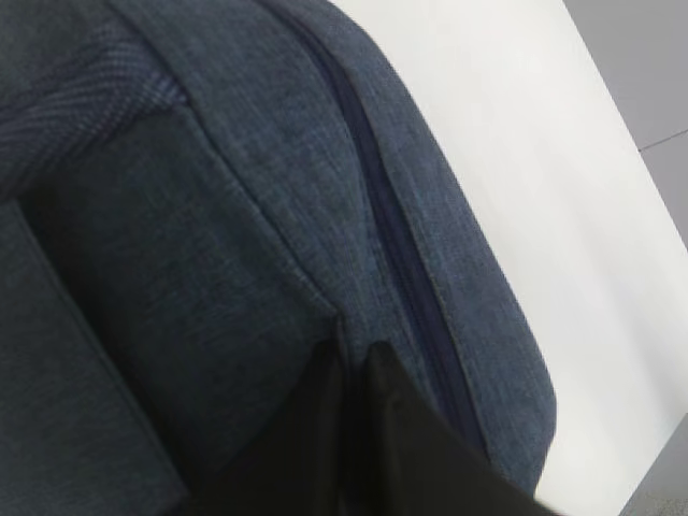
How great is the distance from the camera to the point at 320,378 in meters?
0.10

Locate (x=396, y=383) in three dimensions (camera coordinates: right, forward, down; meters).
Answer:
(0.009, 0.096, 0.026)

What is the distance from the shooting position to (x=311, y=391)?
0.304ft

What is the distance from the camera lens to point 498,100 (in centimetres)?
51.0

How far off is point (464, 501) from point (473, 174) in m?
0.41

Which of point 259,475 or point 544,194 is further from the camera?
point 544,194

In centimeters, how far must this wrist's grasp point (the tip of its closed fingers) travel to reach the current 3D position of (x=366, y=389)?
2.2

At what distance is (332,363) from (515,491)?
44 millimetres

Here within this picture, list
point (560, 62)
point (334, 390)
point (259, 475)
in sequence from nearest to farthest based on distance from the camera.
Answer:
1. point (259, 475)
2. point (334, 390)
3. point (560, 62)

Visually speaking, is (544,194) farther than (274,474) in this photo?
Yes

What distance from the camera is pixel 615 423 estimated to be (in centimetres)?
45.9

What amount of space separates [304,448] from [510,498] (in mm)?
28

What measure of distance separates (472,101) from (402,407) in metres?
0.44

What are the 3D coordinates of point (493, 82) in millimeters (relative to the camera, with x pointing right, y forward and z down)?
(145, 515, -154)

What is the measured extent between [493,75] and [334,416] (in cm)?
49.3

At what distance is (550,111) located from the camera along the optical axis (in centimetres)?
55.9

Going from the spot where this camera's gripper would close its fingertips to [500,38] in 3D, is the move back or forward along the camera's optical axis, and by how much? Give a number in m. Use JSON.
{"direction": "forward", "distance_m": 0.426}

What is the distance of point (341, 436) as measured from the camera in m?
0.09

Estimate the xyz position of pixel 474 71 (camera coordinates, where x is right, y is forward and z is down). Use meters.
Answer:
(0.123, 0.502, -0.160)

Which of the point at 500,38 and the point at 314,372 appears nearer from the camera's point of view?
the point at 314,372

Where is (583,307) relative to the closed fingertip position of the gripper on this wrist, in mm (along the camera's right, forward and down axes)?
(215, 365, 30)

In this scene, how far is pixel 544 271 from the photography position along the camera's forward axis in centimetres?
46.8

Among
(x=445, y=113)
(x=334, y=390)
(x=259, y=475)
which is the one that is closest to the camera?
(x=259, y=475)

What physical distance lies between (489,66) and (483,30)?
4.2 cm

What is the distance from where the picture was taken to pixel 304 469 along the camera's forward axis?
7.1cm

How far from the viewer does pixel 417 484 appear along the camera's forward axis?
6.7cm
